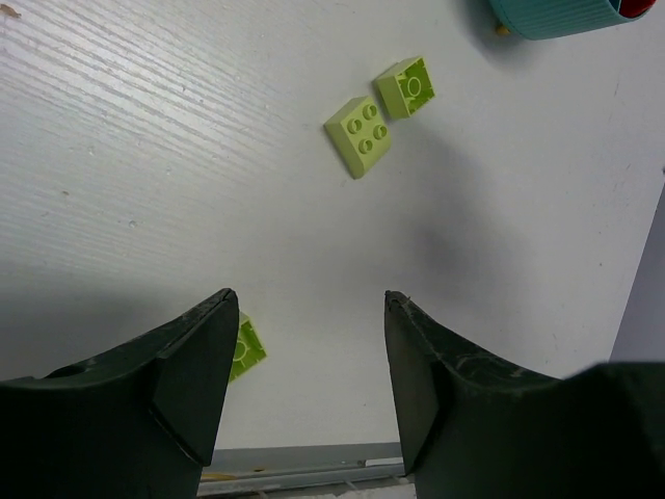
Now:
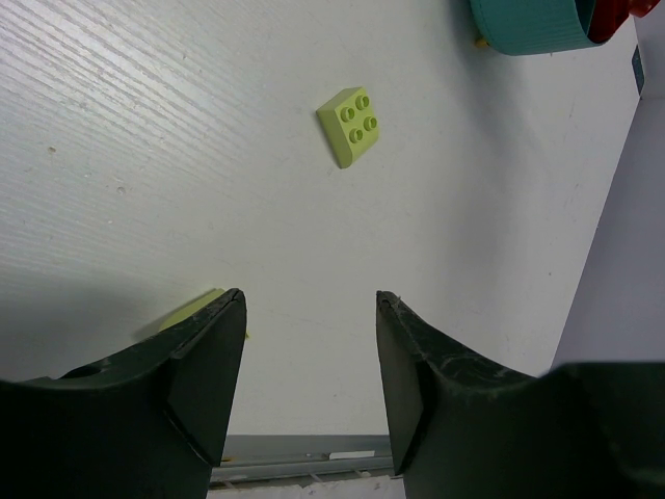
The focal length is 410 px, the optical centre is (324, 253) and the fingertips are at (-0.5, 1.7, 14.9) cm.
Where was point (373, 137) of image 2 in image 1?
[384, 145]
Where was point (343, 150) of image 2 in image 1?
[354, 161]
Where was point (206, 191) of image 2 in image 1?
[216, 217]
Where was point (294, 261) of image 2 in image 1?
[310, 275]
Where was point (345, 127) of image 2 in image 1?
[353, 139]
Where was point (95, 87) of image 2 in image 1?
[100, 130]
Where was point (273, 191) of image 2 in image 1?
[284, 209]
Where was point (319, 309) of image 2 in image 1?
[339, 320]
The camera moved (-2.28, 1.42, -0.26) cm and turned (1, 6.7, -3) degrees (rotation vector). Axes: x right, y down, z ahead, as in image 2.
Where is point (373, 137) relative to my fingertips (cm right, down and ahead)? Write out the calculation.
In image 1: (384, 145)
Lens distortion: small
With the camera's turn undone = (384, 145) rotated by (-1, -6.7, 3) degrees = (341, 156)
Parallax in x = 341 - 373 = -32 px
Pixels from centre = 341 - 324 = 17 px
Depth = (focal length * move right - pixels from centre * move ahead) / parallax = (410 * (-2.28) - 17 * (-0.26)) / (-32) = (-934.8 - (-4.42)) / (-32) = -930.38 / (-32) = 29.1 cm
Right of the camera = (x - centre x) * depth / focal length = (373 - 324) * 29.1 / 410 = 3.5 cm
Down from the camera = (y - centre y) * depth / focal length = (137 - 253) * 29.1 / 410 = -8.2 cm
Offset = (right, down, depth) - fingertips = (3.5, -8.2, 29.1) - (-0.5, 1.7, 14.9) = (4.0, -9.9, 14.2) cm
If I closed now, would that point be between the fingertips? no
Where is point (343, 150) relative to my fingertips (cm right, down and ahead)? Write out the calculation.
In image 1: (354, 161)
Lens distortion: small
With the camera's turn undone = (354, 161) rotated by (-1, -6.7, 3) degrees = (311, 169)
Parallax in x = 311 - 343 = -32 px
Pixels from centre = 311 - 324 = -13 px
Depth = (focal length * move right - pixels from centre * move ahead) / parallax = (410 * (-2.28) - (-13) * (-0.26)) / (-32) = (-934.8 - 3.38) / (-32) = -938.18 / (-32) = 29.3 cm
Right of the camera = (x - centre x) * depth / focal length = (343 - 324) * 29.3 / 410 = 1.4 cm
Down from the camera = (y - centre y) * depth / focal length = (150 - 253) * 29.3 / 410 = -7.4 cm
Offset = (right, down, depth) - fingertips = (1.4, -7.4, 29.3) - (-0.5, 1.7, 14.9) = (1.9, -9.1, 14.4) cm
If I closed now, would that point be between the fingertips? no
